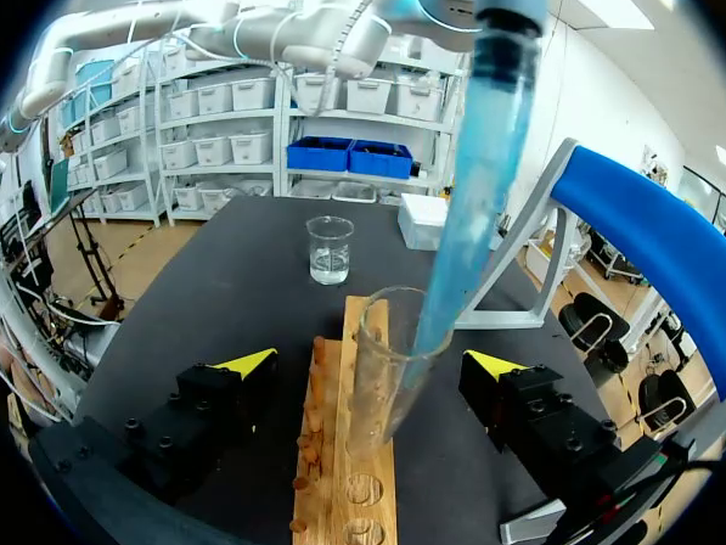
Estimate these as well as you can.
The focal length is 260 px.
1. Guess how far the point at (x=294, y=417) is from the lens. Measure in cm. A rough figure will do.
Somewhere near 21cm.
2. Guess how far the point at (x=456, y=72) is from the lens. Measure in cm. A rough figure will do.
Somewhere near 119cm.
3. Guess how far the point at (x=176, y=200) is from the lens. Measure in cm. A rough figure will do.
Somewhere near 200cm.
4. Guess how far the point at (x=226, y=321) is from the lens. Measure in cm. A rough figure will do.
Somewhere near 29cm.
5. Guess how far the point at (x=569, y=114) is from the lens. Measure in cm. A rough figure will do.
Somewhere near 162cm.
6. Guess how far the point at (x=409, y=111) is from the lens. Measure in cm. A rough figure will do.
Somewhere near 137cm.
